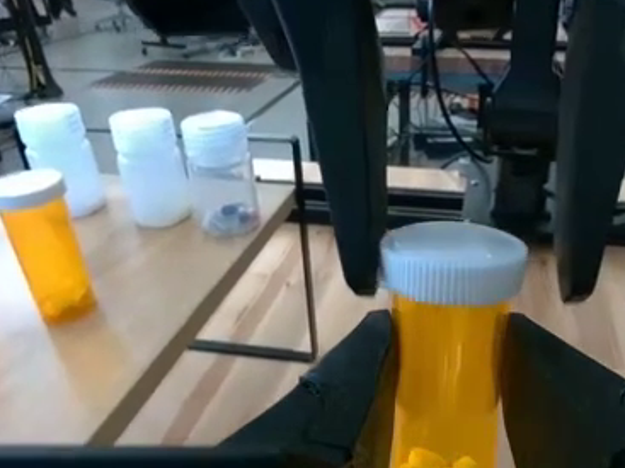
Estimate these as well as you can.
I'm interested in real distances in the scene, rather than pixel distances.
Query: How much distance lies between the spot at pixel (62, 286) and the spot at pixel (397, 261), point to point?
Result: approximately 7.9in
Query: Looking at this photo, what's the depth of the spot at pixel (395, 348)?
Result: approximately 3.8in
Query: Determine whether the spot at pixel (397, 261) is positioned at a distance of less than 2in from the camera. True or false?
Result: false
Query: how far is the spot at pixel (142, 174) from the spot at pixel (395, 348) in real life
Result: approximately 10.1in
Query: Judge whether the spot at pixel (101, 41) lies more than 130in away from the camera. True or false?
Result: true
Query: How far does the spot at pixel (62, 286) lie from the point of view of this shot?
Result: approximately 10.1in
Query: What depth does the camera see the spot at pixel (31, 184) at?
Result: approximately 9.4in
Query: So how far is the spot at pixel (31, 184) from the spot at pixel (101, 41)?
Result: approximately 242.8in
